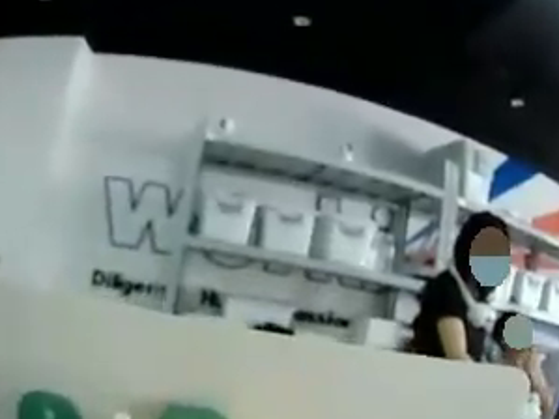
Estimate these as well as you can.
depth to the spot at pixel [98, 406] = 0.11 metres
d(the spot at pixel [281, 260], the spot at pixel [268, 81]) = 1.38 metres
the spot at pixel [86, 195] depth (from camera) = 2.38 metres
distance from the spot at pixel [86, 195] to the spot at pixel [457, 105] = 2.78 metres
